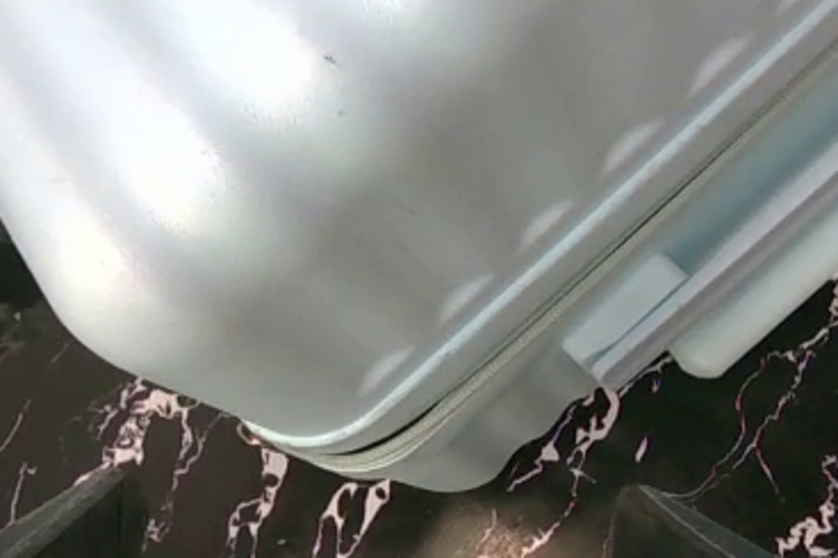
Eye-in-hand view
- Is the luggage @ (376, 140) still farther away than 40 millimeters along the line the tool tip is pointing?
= Yes
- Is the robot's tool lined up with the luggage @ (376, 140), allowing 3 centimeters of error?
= Yes
